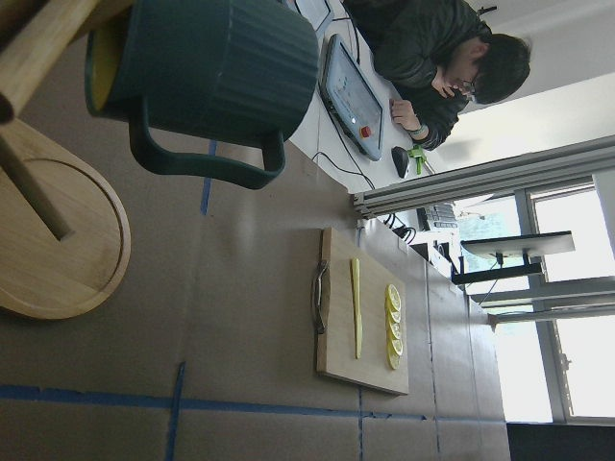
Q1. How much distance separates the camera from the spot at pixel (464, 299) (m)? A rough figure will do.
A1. 1.51 m

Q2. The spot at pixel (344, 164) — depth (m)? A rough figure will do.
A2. 1.12 m

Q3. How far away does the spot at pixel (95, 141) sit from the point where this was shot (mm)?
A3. 414 mm

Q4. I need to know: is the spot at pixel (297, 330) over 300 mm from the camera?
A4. yes

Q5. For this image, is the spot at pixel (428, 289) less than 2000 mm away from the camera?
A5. yes

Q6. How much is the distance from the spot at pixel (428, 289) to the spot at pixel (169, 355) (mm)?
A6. 865 mm

